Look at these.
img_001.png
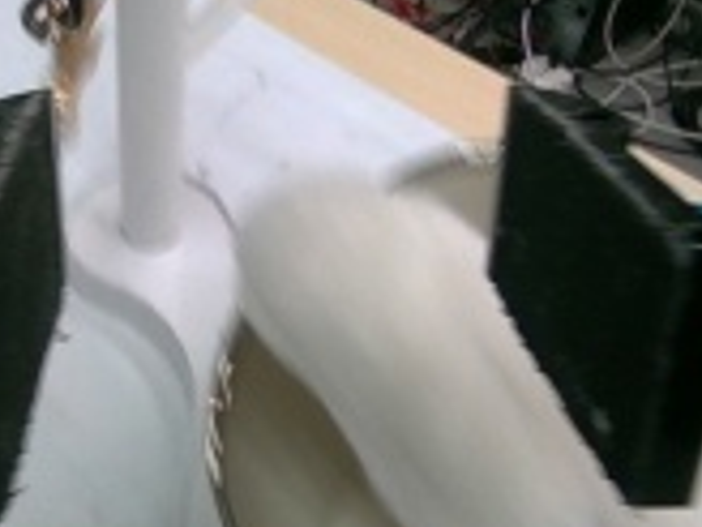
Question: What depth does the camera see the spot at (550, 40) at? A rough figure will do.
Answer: 1.60 metres

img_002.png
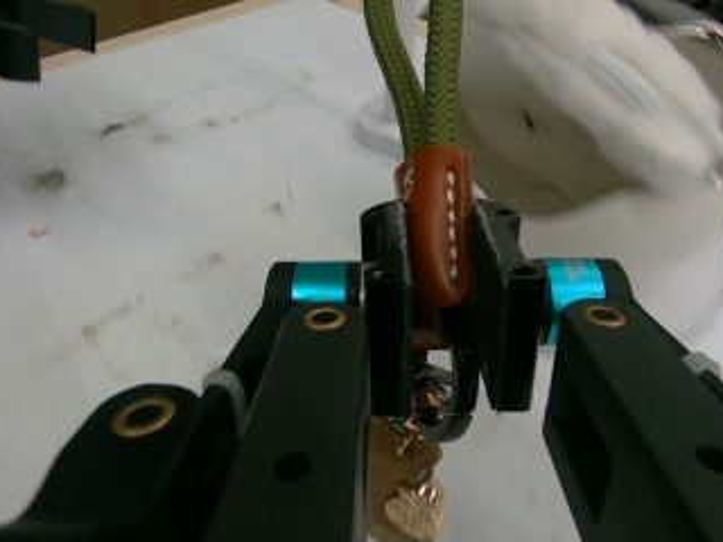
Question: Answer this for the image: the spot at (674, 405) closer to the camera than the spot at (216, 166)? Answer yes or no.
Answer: yes

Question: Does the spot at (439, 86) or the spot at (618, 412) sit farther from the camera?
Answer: the spot at (439, 86)

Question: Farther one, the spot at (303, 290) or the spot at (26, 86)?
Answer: the spot at (26, 86)

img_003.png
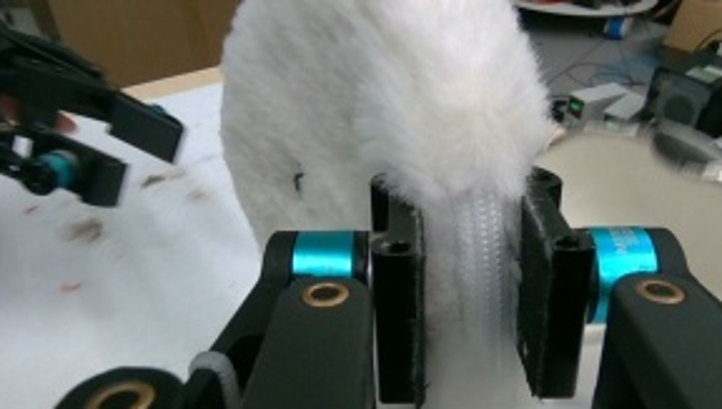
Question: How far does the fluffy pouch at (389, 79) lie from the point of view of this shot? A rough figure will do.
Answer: 0.11 metres

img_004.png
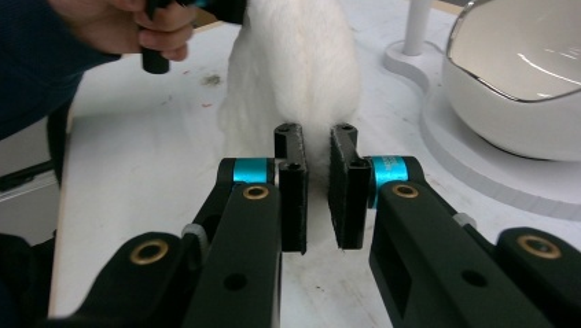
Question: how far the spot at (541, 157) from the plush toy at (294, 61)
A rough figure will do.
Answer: 0.17 metres

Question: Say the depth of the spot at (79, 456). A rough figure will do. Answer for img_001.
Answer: 0.26 metres

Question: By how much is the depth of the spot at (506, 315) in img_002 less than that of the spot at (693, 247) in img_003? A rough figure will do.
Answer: 0.15 metres

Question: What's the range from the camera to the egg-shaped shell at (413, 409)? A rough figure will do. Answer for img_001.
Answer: 0.13 metres

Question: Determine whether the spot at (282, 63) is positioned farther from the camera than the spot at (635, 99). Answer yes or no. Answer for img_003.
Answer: no

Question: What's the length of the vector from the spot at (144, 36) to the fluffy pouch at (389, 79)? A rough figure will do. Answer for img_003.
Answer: 1.85 metres

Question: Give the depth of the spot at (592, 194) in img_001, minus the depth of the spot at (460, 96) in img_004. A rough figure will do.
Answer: -0.10 metres

